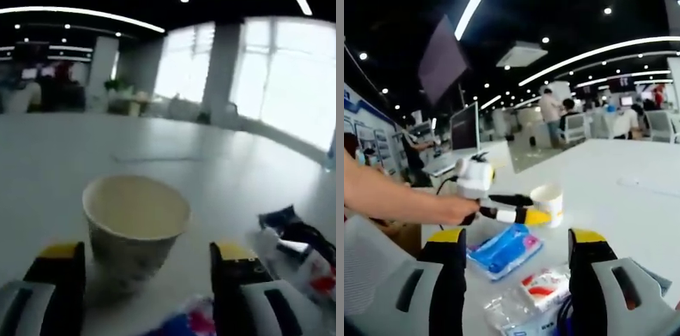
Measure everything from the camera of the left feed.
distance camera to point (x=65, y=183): 9.5 inches
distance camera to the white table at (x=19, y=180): 8.3 inches
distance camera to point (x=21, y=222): 5.8 inches
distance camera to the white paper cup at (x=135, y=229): 5.6 inches
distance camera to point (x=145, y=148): 18.9 inches
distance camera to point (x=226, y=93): 108.2 inches
